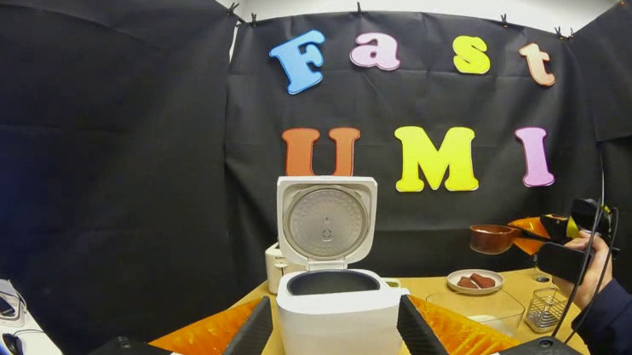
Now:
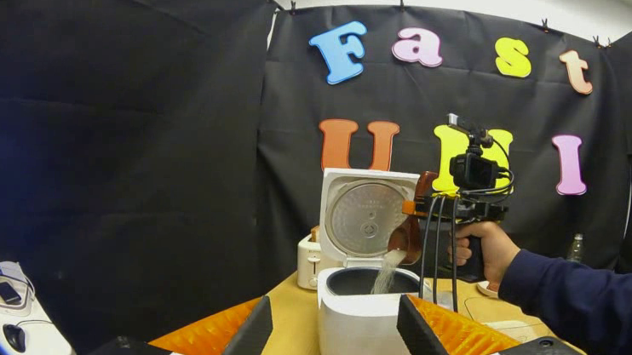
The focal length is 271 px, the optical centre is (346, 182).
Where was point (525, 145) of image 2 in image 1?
[487, 140]
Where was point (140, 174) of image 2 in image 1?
[113, 191]
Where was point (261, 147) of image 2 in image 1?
[228, 160]
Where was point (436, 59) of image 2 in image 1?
[394, 62]
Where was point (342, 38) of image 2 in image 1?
[301, 48]
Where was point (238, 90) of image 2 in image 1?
[202, 105]
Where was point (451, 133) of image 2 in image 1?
[412, 134]
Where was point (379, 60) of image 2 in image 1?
[338, 68]
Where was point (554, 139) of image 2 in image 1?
[517, 132]
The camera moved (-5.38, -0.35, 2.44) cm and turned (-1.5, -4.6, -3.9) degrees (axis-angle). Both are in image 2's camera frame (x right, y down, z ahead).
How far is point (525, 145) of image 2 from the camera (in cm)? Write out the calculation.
Same point in image 1: (487, 140)
Lens distortion: too large to triangulate
Depth by eye: about 93.5 cm
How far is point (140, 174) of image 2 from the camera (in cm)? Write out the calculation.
Same point in image 1: (113, 191)
Lens distortion: too large to triangulate
Depth by eye: about 60.4 cm
